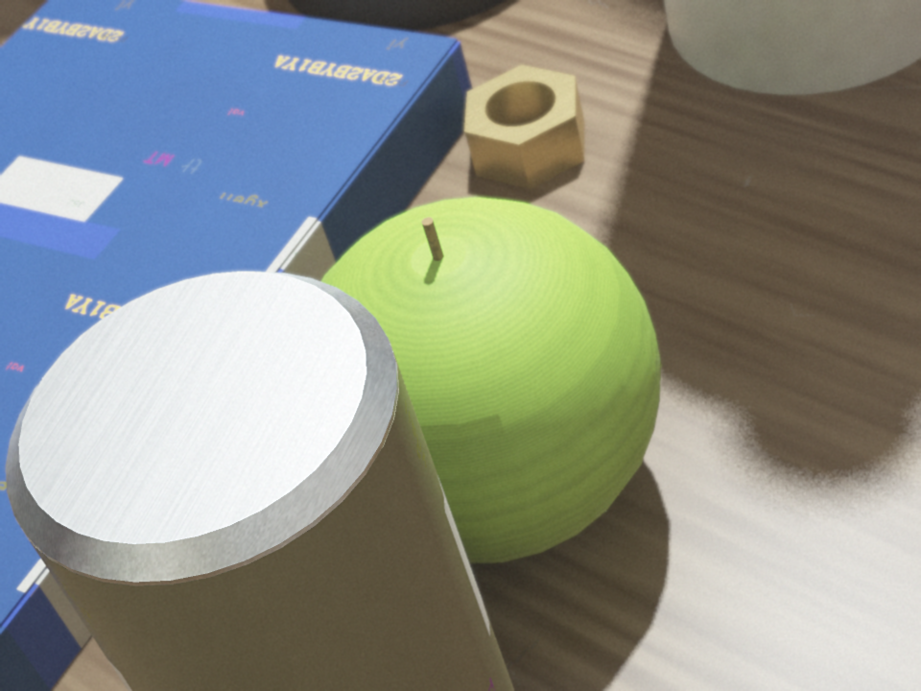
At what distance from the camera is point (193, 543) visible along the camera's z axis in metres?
0.242

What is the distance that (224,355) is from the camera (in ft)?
0.879

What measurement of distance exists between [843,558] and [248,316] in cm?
15.7

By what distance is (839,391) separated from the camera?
0.394 metres

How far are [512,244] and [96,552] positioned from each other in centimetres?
12.9

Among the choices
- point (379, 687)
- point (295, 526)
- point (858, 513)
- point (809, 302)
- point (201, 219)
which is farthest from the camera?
point (201, 219)

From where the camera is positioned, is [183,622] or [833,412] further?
[833,412]

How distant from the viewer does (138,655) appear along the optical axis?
0.262 m

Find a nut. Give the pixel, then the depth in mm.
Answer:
(530, 143), 460 mm

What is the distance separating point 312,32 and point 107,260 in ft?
0.345

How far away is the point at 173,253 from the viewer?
44.2 centimetres

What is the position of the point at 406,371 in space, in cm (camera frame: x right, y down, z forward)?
(-1.1, 0.5, 33.2)

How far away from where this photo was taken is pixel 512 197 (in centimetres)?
47.0

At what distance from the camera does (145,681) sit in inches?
10.62

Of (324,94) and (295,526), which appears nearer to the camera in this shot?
(295,526)

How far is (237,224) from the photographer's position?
1.461 ft

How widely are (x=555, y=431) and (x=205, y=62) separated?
22.3 cm

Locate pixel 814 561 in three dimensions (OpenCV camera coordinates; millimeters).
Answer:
(78, 48, 362)
